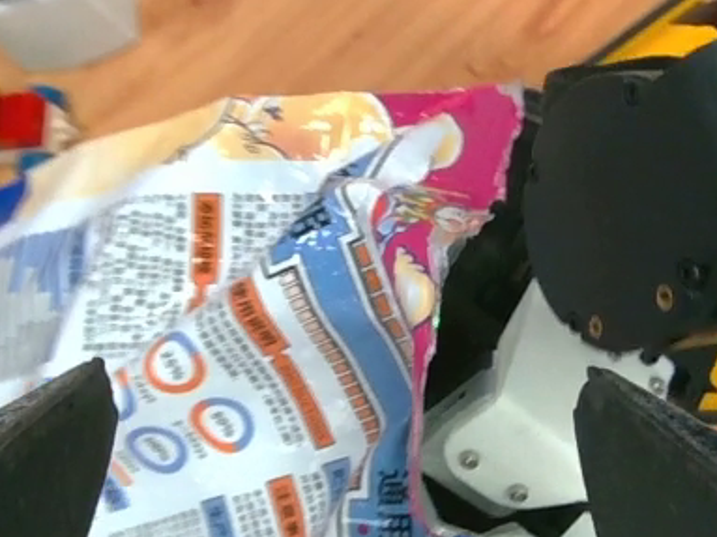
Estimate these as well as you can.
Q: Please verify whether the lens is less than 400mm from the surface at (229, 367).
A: yes
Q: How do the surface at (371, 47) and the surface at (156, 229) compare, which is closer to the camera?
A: That's the surface at (156, 229).
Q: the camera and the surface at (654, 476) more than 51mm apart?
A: yes
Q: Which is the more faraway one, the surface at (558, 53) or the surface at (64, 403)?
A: Farther: the surface at (558, 53)
